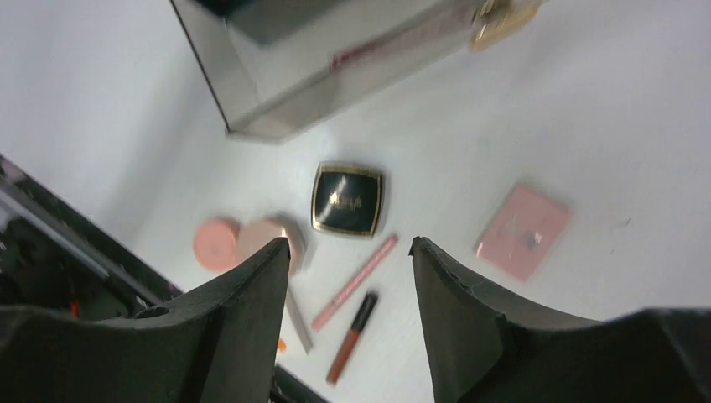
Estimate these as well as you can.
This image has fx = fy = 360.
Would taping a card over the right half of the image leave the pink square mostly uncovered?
no
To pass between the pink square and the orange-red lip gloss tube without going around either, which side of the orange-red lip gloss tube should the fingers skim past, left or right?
right
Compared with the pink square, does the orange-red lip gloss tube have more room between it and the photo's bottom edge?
no
